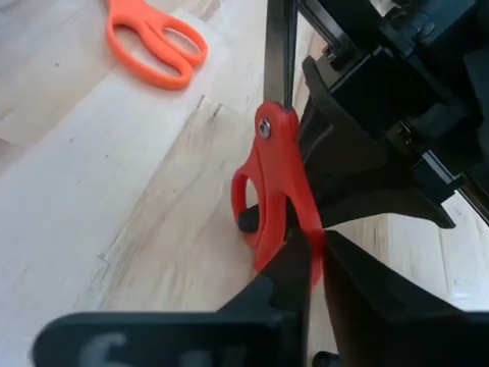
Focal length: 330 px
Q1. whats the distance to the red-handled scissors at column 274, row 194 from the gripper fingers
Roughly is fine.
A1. 23 millimeters

